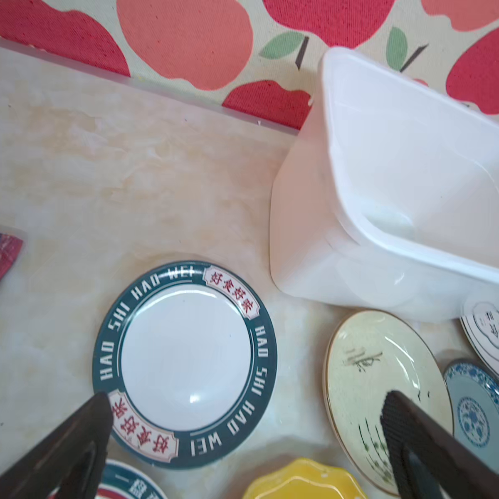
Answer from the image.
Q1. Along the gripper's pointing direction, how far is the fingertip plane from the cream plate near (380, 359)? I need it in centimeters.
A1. 19.4 centimeters

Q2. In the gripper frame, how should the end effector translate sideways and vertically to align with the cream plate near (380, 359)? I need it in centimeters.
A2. 16.8 centimeters right, then 19.6 centimeters down

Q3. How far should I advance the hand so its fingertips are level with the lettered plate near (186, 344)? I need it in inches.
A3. 6.0 inches

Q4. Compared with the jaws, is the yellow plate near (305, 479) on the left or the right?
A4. right

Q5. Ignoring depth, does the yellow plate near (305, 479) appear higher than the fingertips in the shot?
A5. no

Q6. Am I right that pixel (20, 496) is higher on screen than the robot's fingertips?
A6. no

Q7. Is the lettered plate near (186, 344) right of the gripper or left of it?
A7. left

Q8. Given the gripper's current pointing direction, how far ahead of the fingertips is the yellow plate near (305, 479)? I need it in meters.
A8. 0.080 meters

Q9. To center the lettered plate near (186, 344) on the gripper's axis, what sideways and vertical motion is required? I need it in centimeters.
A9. 6.5 centimeters left, then 13.0 centimeters down

